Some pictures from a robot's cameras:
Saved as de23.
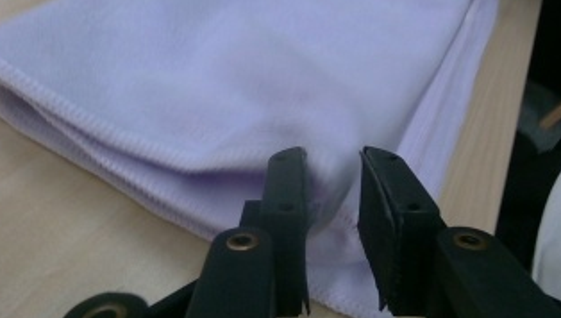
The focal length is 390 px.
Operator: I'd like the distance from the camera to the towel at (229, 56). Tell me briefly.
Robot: The towel at (229, 56) is at a depth of 192mm.
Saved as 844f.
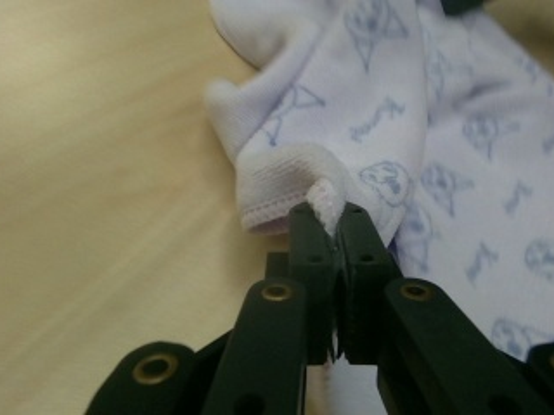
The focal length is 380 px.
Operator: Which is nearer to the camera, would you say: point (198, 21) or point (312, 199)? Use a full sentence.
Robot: Of point (198, 21) and point (312, 199), the camera is closer to point (312, 199).
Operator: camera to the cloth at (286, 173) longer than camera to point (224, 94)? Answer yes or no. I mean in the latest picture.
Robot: no
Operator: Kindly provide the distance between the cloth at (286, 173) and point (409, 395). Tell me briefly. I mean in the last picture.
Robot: Between the cloth at (286, 173) and point (409, 395), the distance is 76mm.
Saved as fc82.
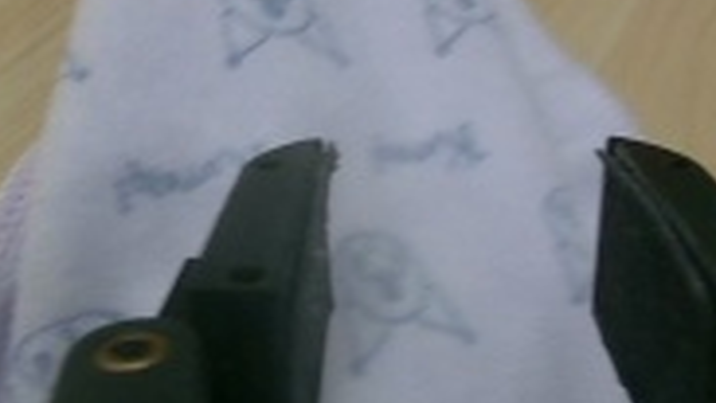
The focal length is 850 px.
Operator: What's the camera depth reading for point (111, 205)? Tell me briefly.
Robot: Along the camera's viewing axis, point (111, 205) is 138mm out.
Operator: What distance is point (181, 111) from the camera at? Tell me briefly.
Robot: Point (181, 111) lies at roughly 153mm from the camera.
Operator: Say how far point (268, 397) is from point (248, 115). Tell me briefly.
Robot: Between point (268, 397) and point (248, 115), the distance is 92mm.
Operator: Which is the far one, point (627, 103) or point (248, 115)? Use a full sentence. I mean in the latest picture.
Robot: In terms of distance to the camera, between point (627, 103) and point (248, 115) the larger belongs to point (627, 103).
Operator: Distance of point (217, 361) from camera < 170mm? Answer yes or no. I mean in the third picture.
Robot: yes
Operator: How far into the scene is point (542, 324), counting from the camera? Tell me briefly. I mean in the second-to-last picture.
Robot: Measured from the camera, point (542, 324) is 147mm away.
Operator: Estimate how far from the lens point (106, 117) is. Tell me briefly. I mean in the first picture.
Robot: Point (106, 117) is at a depth of 149mm.
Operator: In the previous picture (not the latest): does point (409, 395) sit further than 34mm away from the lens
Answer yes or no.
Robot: yes
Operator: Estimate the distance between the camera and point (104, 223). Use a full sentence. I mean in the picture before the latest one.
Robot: The distance between the camera and point (104, 223) comes out to 144mm.
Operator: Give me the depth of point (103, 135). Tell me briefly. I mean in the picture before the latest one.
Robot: Point (103, 135) sits 165mm from the camera.
